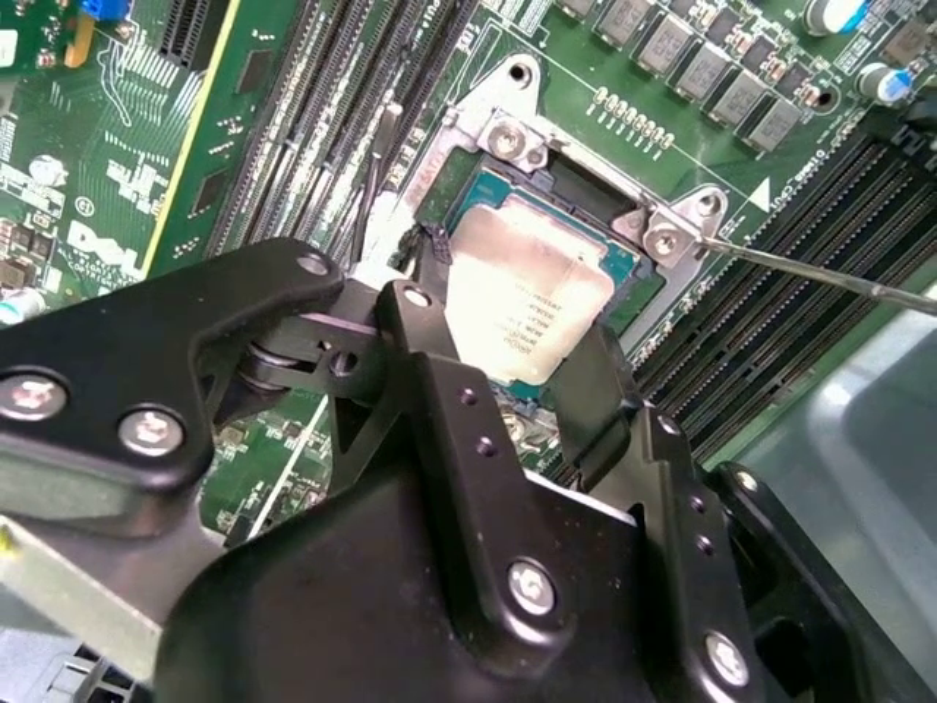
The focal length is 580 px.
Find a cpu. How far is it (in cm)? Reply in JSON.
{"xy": [527, 293], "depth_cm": 15.2}
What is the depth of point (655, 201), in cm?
14.2
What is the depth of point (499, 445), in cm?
8.2
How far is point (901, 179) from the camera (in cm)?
13.6
